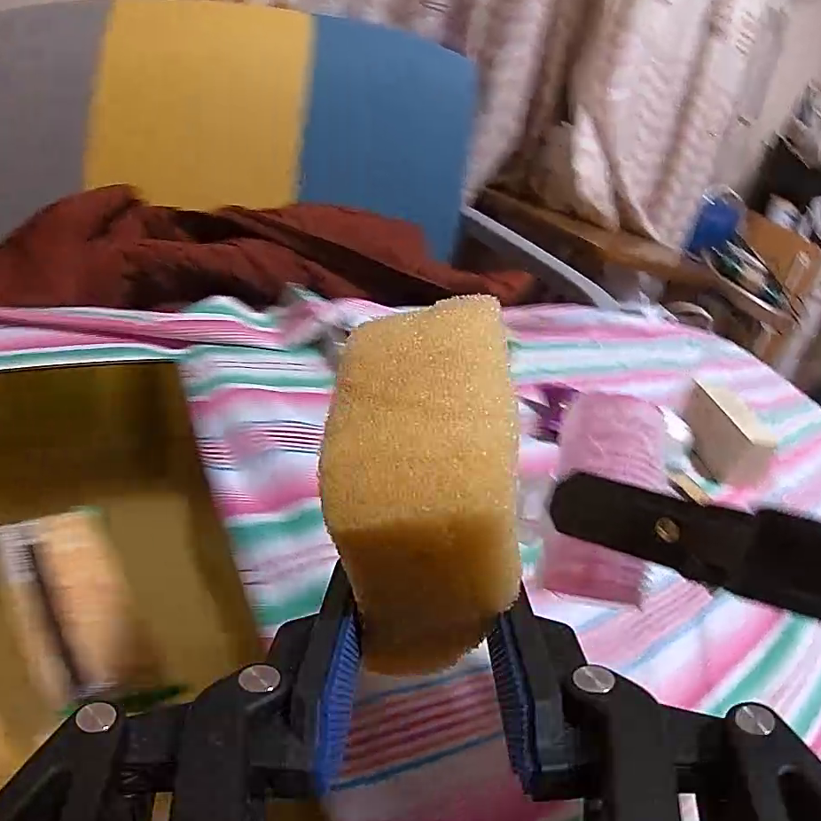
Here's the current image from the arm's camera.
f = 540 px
The tan sponge @ column 424, row 436 — real length in cm?
Around 8.1 centimeters
What's the tan sponge @ column 424, row 436's width in cm?
Around 3.4 centimeters
How far would I have to move to get from the gold tray @ column 4, row 444 to the tan sponge @ column 424, row 436 in a straight line in cm?
Around 27.1 centimeters
